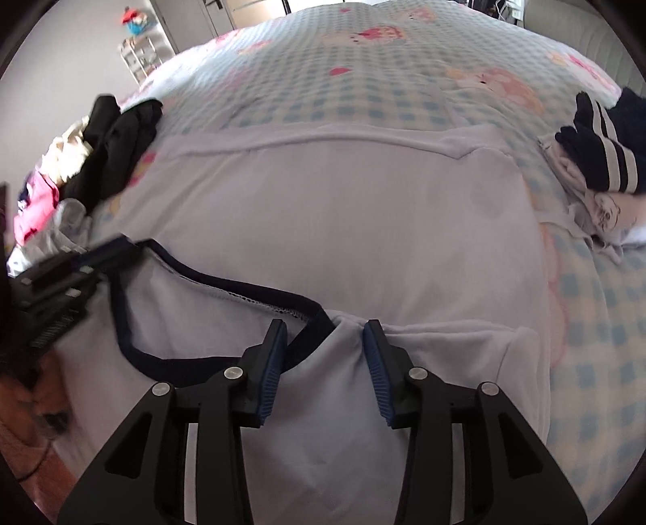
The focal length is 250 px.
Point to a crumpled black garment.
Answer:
(117,133)

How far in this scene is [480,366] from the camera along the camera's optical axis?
0.087 m

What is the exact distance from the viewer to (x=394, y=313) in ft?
0.374

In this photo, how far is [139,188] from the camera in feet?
0.788

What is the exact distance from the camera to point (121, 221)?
0.214 m

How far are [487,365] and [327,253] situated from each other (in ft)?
0.335

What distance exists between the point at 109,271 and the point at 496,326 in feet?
0.813

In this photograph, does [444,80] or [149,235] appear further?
[444,80]

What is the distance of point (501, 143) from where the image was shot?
144mm

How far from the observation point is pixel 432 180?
0.153 meters

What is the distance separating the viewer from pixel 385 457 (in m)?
0.079

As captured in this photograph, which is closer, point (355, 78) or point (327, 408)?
point (327, 408)

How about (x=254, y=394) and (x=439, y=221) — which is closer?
(x=254, y=394)

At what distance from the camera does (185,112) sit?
34.8 cm

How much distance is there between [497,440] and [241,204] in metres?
0.189

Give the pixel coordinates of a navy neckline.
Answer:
[226,287]

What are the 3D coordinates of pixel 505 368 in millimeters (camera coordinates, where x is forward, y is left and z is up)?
(81, -83, -47)

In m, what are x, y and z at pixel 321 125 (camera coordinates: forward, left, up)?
(0.208, 0.000, 0.129)

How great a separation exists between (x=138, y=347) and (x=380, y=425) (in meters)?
0.149

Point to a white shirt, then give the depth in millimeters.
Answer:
(343,222), 148 millimeters
